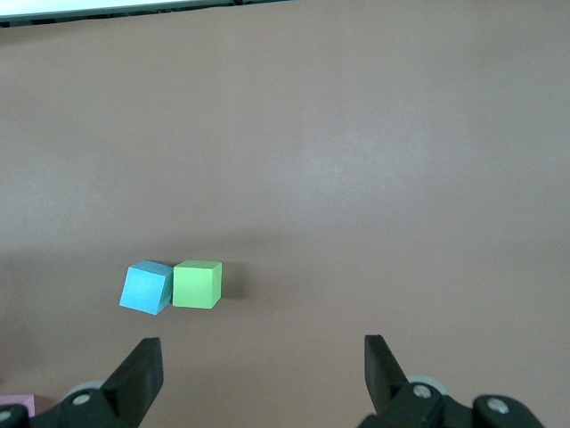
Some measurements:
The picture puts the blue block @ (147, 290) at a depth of 51.5 cm.
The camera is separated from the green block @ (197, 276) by 51.1 cm.
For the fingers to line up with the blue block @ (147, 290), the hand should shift 19.6 cm left.
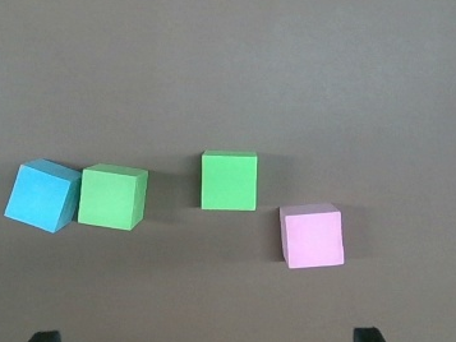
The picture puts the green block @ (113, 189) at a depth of 53.6 cm.
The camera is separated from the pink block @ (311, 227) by 54.5 cm.
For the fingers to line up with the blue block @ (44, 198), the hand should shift 20.2 cm left.
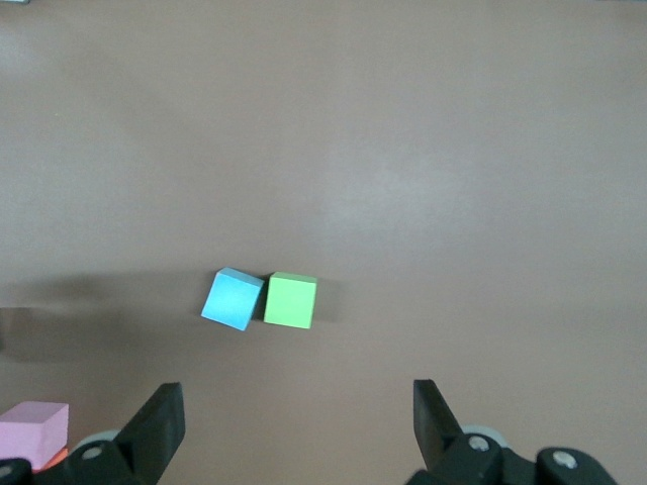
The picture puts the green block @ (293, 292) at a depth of 50.5 cm.
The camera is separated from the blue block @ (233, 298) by 50.3 cm.
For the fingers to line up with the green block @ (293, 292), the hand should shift 2.7 cm left.
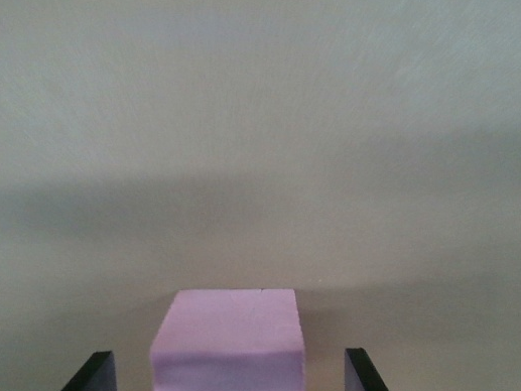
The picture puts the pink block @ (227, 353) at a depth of 14.6 cm.
